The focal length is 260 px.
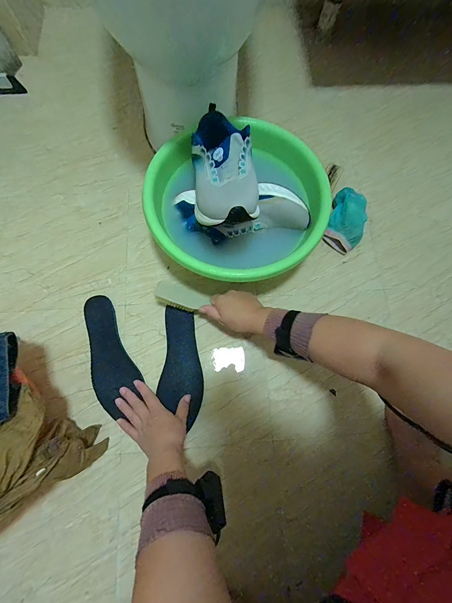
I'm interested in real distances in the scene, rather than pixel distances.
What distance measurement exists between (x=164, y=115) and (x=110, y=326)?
502 mm

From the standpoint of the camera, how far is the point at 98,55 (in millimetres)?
744

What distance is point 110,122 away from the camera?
718 millimetres

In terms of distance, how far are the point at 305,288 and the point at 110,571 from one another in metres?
0.65

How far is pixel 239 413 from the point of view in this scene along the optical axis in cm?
53.2

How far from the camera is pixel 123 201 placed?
653 mm

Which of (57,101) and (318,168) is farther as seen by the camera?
(57,101)

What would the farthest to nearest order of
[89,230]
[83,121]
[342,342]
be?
[83,121] → [89,230] → [342,342]

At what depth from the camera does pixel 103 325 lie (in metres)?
0.56

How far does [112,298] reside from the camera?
1.928ft

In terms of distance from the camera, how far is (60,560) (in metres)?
0.45

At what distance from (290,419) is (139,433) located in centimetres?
29.2

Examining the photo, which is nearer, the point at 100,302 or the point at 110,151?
the point at 100,302

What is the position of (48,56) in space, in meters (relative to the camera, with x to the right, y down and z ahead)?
(-0.503, -0.698, 0.749)

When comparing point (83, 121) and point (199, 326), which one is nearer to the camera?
point (199, 326)

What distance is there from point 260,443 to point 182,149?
611 mm

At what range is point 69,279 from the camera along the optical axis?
59.5 cm

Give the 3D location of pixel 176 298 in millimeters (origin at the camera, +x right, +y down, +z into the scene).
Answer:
(-103, -6, 547)

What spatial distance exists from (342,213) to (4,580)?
37.60 inches

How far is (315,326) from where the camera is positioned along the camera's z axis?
402 mm

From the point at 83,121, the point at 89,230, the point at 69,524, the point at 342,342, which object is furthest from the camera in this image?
the point at 83,121

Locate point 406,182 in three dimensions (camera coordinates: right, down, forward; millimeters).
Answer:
(532, -351, 781)

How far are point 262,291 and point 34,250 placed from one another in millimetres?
543
